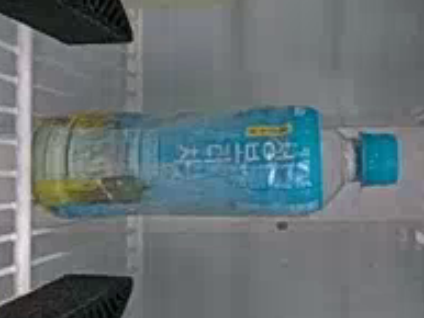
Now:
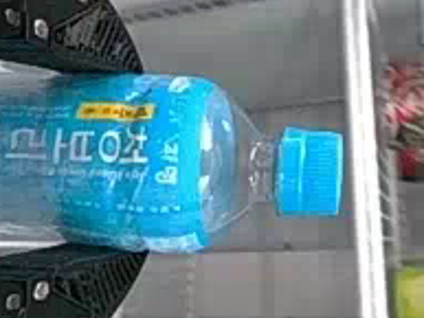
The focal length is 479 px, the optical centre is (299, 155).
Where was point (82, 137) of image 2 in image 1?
moved
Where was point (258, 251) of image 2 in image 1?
hidden
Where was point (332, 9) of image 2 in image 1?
out of view
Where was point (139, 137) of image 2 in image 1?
moved
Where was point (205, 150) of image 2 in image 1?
moved
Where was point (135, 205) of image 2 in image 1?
moved
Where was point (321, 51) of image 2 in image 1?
out of view
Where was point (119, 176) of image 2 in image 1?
moved
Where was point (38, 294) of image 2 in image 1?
on the gripper
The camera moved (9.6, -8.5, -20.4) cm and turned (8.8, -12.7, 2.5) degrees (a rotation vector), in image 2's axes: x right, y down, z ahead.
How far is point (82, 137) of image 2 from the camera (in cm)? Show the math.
In image 1: it moved, so can't triangulate
Estimated depth ≈ 15.6 cm
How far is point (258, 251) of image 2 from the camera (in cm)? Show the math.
In image 1: hidden, so can't triangulate
Estimated depth ≈ 64.3 cm
